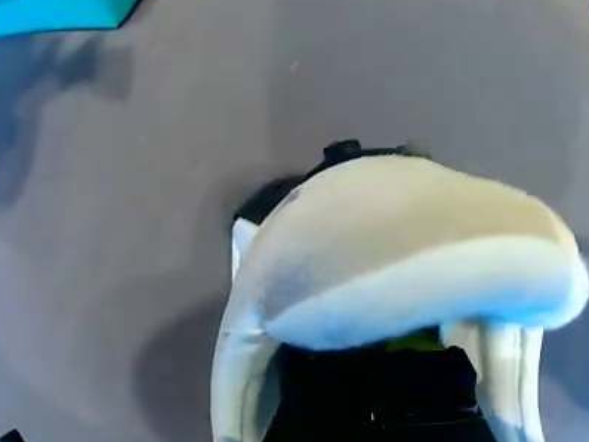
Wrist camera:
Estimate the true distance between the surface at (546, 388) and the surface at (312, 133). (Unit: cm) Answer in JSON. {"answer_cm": 22.5}
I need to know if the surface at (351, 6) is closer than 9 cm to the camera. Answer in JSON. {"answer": false}
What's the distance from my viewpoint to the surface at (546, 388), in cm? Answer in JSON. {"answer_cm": 13.9}
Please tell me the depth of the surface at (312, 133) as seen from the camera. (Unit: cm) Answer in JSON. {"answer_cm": 14.5}
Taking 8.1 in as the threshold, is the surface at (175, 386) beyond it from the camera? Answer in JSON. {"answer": false}
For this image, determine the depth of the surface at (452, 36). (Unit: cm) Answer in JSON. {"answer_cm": 15.1}
